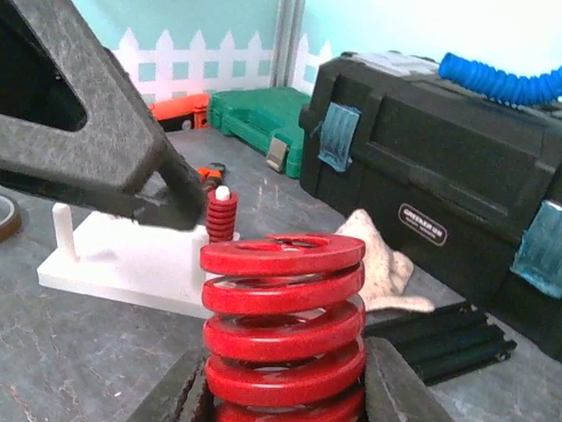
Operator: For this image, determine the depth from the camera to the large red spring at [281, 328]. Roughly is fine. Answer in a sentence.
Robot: Seen from the camera, the large red spring at [281, 328] lies at a depth of 77 mm.
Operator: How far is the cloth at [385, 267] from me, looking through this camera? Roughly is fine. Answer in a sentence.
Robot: Relative to the camera, the cloth at [385, 267] sits at a depth of 427 mm.
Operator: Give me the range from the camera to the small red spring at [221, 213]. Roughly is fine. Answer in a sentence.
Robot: From the viewpoint of this photo, the small red spring at [221, 213] is 424 mm away.
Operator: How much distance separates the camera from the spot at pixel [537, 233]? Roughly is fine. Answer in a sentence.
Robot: The scene depth at the spot at pixel [537, 233] is 364 mm.
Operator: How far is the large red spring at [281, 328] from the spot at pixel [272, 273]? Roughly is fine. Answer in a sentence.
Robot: Taking depth into account, the large red spring at [281, 328] and the spot at pixel [272, 273] are 10 mm apart.
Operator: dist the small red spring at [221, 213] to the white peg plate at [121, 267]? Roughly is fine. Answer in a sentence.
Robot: The segment joining the small red spring at [221, 213] and the white peg plate at [121, 267] has a length of 103 mm.
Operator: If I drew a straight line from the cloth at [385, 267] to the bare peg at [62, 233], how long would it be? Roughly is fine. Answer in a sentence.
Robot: Taking depth into account, the cloth at [385, 267] and the bare peg at [62, 233] are 292 mm apart.
